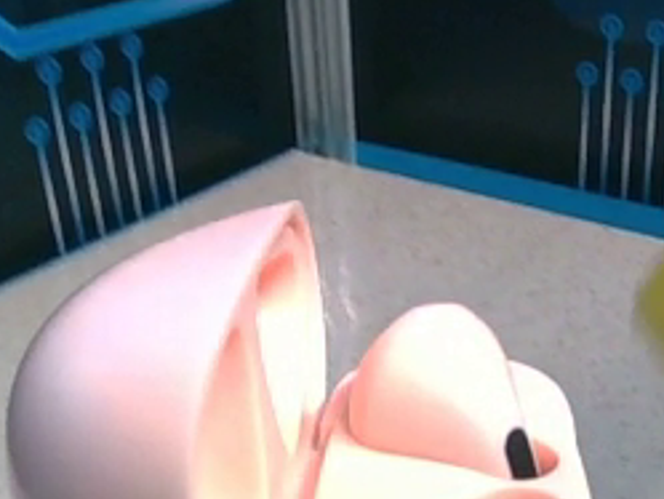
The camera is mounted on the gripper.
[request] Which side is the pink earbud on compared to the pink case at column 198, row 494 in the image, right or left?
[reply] right
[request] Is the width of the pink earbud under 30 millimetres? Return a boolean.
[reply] true
